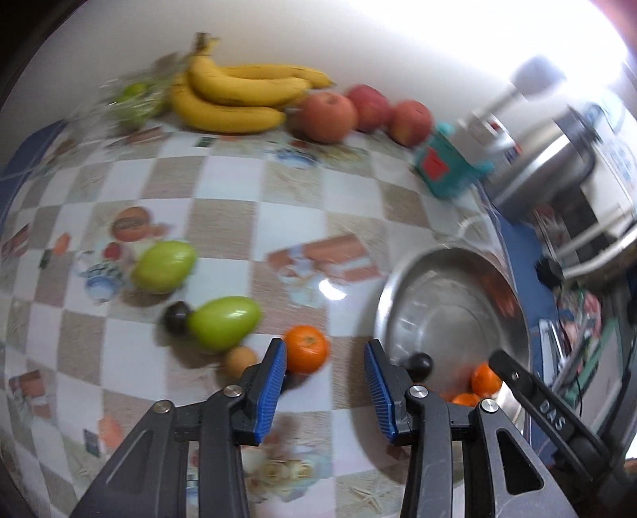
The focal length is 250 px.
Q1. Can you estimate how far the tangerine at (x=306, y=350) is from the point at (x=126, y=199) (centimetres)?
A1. 23.9

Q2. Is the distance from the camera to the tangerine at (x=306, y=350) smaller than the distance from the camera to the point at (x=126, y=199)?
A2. yes

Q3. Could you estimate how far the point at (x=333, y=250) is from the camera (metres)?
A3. 0.227

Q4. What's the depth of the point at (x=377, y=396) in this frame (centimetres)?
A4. 8.5

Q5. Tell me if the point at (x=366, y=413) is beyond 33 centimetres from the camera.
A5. no

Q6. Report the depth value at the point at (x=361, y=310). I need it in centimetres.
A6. 21.4

